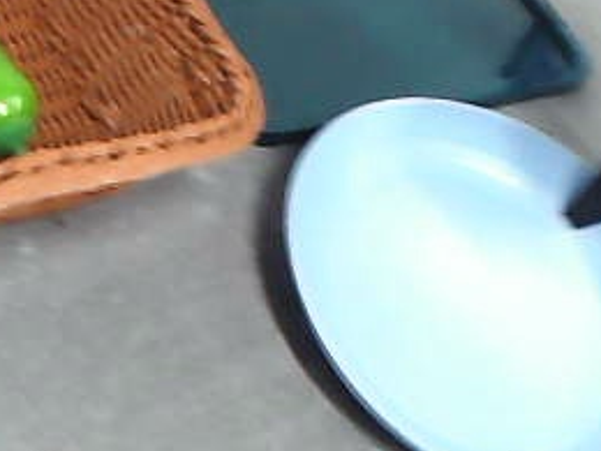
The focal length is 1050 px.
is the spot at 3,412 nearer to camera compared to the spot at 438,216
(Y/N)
Y
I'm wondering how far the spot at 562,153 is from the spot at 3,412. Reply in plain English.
The distance separating the spot at 3,412 and the spot at 562,153 is roughly 0.314 m.
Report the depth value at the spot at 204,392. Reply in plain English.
The distance from the camera to the spot at 204,392 is 0.382 m.
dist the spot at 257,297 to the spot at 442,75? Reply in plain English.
The spot at 442,75 lies at a distance from the spot at 257,297 of about 0.201 m.
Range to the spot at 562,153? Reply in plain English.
Measured from the camera, the spot at 562,153 is 0.533 m away.
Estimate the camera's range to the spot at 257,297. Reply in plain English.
The spot at 257,297 lies at roughly 0.420 m from the camera.
